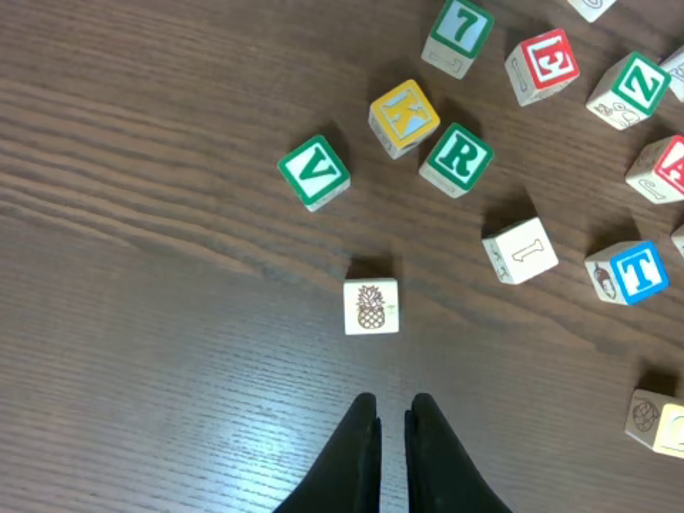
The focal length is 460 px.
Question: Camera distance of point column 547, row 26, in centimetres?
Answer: approx. 28.8 cm

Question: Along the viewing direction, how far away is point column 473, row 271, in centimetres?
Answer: approx. 28.8 cm

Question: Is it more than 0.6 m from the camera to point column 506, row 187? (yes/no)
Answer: no

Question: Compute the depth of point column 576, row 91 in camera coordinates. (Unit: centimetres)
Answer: approx. 28.7 cm

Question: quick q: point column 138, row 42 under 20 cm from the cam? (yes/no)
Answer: no

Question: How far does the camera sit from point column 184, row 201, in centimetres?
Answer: approx. 29.1 cm

